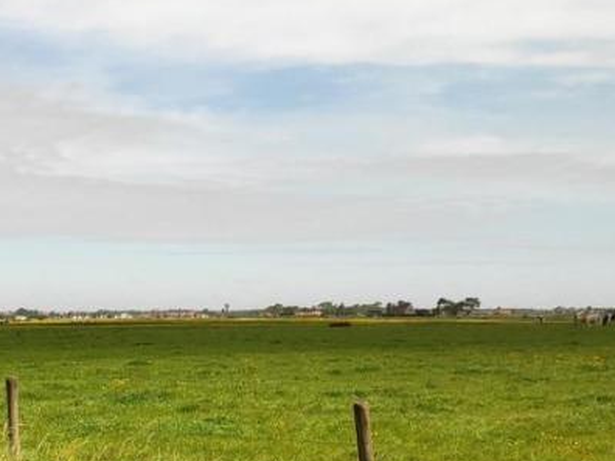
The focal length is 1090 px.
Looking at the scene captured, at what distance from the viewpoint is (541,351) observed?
61.0 m

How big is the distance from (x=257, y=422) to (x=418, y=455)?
6.37 m

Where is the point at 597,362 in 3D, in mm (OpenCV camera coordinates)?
(12187, 5920, 50833)

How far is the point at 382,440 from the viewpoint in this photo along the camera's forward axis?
23525mm

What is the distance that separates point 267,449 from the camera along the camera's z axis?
22.0 metres

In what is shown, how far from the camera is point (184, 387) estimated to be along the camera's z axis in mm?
36845

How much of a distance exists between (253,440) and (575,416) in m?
8.71

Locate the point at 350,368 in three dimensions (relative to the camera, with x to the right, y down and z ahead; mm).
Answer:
(1656, 5766, 46020)

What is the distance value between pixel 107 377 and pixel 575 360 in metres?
21.8

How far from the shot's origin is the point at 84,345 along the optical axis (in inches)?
3059

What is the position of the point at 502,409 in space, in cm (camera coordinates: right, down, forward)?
(497, 477, 3009)

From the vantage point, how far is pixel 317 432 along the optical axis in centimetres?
2471

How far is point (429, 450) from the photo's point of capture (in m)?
21.9

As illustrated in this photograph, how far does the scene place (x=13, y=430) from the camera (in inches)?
486

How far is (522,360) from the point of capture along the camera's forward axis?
169 ft
